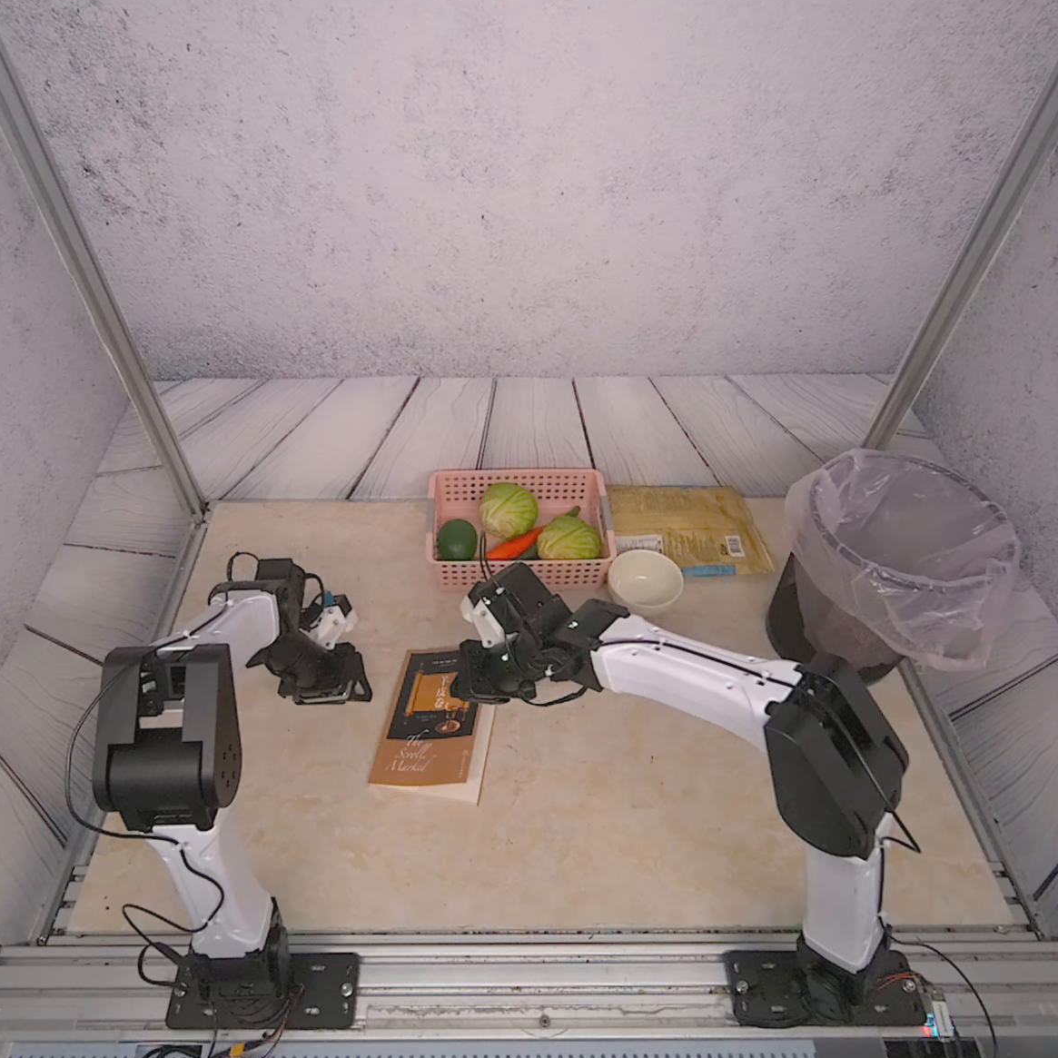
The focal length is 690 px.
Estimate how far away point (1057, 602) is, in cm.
81.5
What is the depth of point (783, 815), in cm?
53.3
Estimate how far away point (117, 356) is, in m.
1.011
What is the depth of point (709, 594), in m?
1.103
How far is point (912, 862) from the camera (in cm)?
83.5
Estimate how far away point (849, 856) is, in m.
0.506
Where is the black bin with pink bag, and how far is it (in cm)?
(891, 553), 95.8 cm
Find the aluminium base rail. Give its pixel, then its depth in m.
(1033, 1009), 0.728 m
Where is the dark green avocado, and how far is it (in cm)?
(456, 539), 112.6 cm
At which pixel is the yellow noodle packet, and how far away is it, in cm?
(712, 530), 116.3 cm
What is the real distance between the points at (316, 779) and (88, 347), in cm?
68.0
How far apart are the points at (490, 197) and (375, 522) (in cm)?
56.5
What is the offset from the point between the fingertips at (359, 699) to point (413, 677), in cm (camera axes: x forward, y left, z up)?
3.8, -7.2, 2.3
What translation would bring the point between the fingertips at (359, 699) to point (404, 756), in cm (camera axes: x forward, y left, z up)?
-4.5, -6.8, -6.5
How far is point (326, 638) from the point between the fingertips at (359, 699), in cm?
11.5
